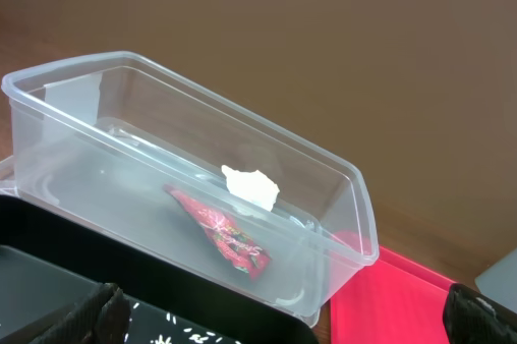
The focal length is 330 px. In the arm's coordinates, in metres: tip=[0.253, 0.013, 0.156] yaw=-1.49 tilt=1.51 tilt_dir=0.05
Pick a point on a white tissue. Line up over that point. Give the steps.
White tissue: pixel (250, 186)
Where the gripper would land: below the picture
Error right in the picture ~ 0.014 m
Error up in the picture ~ 0.259 m
Picture right, in the arm's axes = (cos(yaw), sin(yaw)) = (cos(-1.49), sin(-1.49)) = (0.081, -0.997)
Picture up, in the arm's axes = (-sin(yaw), cos(yaw)) = (0.997, 0.081)
Move = error right * picture right + error up * picture up = 0.014 * (0.081, -0.997) + 0.259 * (0.997, 0.081) = (0.259, 0.007) m
Goal = tip + move = (0.253, 0.013) + (0.259, 0.007) = (0.512, 0.020) m
Length of the move = sqrt(0.259**2 + 0.007**2) = 0.259 m
Lined up before moving (within 0.02 m)? 0.259 >= 0.02, so no
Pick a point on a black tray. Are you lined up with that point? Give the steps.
Black tray: pixel (36, 260)
Where the gripper would land: below the picture
Error right in the picture ~ -0.124 m
Error up in the picture ~ 0.114 m
Picture right, in the arm's axes = (cos(yaw), sin(yaw)) = (cos(-1.49), sin(-1.49)) = (0.081, -0.997)
Picture up, in the arm's axes = (-sin(yaw), cos(yaw)) = (0.997, 0.081)
Move = error right * picture right + error up * picture up = -0.124 * (0.081, -0.997) + 0.114 * (0.997, 0.081) = (0.104, 0.133) m
Goal = tip + move = (0.253, 0.013) + (0.104, 0.133) = (0.357, 0.146) m
Length of the move = sqrt(0.104**2 + 0.133**2) = 0.169 m
Lined up (within 0.02 m)? 0.169 >= 0.02, so no
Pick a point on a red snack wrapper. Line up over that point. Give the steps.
Red snack wrapper: pixel (241, 252)
Where the gripper would land: below the picture
Error right in the picture ~ 0.017 m
Error up in the picture ~ 0.149 m
Picture right, in the arm's axes = (cos(yaw), sin(yaw)) = (cos(-1.49), sin(-1.49)) = (0.081, -0.997)
Picture up, in the arm's axes = (-sin(yaw), cos(yaw)) = (0.997, 0.081)
Move = error right * picture right + error up * picture up = 0.017 * (0.081, -0.997) + 0.149 * (0.997, 0.081) = (0.150, -0.005) m
Goal = tip + move = (0.253, 0.013) + (0.150, -0.005) = (0.403, 0.008) m
Length of the move = sqrt(0.150**2 + (-0.005)**2) = 0.150 m
Lined up before moving (within 0.02 m)? 0.150 >= 0.02, so no
